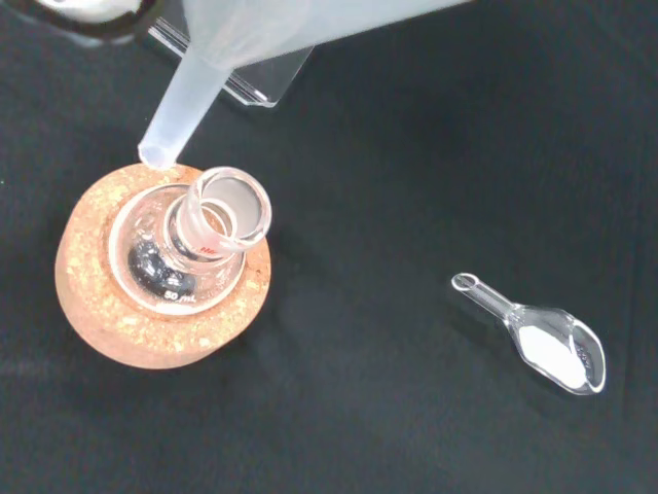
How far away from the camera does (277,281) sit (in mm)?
293

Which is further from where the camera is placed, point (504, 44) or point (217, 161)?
point (504, 44)

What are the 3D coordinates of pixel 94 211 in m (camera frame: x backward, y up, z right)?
(-0.231, 0.013, -0.087)

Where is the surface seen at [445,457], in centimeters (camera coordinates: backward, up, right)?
(-30.4, -10.1, 5.5)

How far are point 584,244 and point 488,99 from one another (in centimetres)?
11.5

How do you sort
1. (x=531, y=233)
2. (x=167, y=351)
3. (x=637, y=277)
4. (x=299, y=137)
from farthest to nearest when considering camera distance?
(x=637, y=277) > (x=531, y=233) > (x=299, y=137) > (x=167, y=351)

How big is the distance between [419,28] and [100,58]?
212mm

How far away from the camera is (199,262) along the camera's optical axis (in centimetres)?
22.1

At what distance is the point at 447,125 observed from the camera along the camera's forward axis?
391 millimetres

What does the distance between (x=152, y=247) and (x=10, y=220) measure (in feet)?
0.21

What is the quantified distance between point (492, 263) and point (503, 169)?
0.233 feet

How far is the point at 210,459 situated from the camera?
25.0 cm

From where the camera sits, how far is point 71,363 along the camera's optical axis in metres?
0.24

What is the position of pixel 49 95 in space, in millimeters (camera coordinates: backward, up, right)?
(-271, 65, -120)

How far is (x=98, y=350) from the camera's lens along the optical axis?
0.790ft

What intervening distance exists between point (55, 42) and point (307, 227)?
0.14m

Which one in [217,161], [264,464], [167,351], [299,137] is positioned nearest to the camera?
[167,351]

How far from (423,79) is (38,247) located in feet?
0.82

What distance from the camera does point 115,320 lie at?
0.22m

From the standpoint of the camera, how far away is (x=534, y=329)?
0.34m

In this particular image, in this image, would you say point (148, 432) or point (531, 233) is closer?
point (148, 432)

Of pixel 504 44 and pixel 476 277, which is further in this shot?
pixel 504 44

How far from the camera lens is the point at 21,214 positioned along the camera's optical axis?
24.8 centimetres
